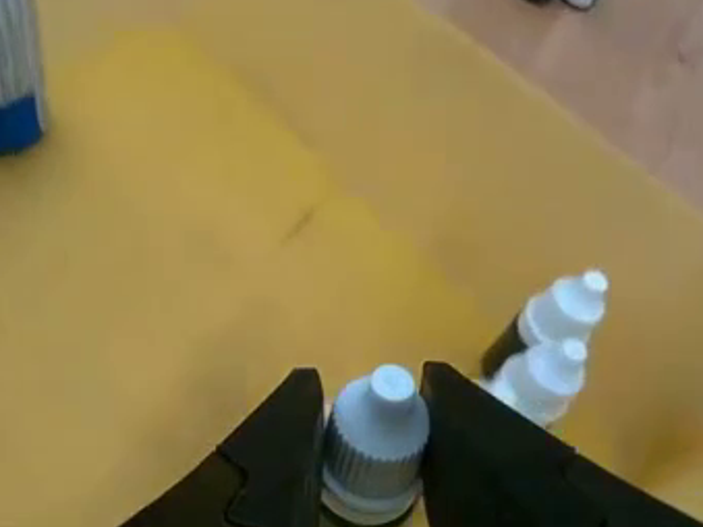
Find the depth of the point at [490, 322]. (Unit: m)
0.219m
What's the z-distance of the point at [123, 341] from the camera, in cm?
18.1cm
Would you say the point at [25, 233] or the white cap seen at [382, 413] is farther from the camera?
the point at [25, 233]
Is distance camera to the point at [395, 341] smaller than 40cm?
yes
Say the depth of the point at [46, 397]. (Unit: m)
0.166m
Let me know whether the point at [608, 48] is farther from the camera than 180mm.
yes
